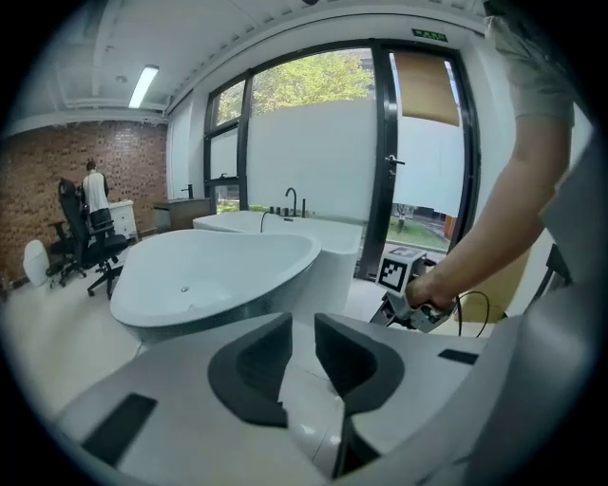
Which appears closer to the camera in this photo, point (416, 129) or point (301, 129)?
point (416, 129)

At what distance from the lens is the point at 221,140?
2197 mm

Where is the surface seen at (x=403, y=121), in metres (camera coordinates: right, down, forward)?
(1.107, -1.389, 1.186)

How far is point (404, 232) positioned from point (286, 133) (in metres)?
2.041

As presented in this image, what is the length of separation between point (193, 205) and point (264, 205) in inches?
40.26

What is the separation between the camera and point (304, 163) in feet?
5.715

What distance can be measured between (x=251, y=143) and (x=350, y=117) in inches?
60.30

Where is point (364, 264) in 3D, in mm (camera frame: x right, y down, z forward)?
(722, 304, 1745)

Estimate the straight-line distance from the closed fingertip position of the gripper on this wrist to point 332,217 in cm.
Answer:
175.3

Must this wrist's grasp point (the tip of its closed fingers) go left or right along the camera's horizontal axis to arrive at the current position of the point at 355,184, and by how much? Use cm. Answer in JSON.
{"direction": "right", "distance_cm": 55.8}

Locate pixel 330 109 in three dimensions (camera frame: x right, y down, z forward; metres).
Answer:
(0.282, -1.650, 1.421)

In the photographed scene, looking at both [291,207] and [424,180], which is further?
[291,207]

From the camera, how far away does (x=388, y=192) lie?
4.758 ft

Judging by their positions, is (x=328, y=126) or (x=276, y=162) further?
(x=276, y=162)

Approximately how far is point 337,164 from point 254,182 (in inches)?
52.46

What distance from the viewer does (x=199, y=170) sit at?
2383mm

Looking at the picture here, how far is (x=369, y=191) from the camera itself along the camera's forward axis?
1546 mm

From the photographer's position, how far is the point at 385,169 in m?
1.389

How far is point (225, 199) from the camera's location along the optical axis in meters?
2.546

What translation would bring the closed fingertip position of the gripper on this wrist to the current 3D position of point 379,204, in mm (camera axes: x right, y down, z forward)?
(809, -464, 1398)

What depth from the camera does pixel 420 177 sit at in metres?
1.318

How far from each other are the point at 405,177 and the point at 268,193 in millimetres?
1847

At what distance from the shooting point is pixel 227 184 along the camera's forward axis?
2363 millimetres

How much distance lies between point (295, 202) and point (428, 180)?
1.686 m
